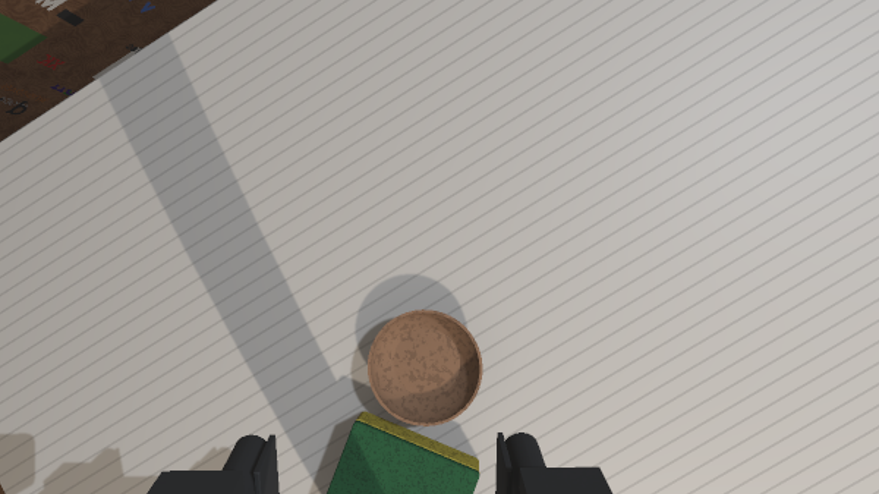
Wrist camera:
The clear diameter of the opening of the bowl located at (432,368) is 8.6 cm.
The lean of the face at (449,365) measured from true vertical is 90°.
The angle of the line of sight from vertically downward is 3°.
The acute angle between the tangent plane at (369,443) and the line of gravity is 90°.
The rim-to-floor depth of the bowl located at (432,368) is 2.1 cm.
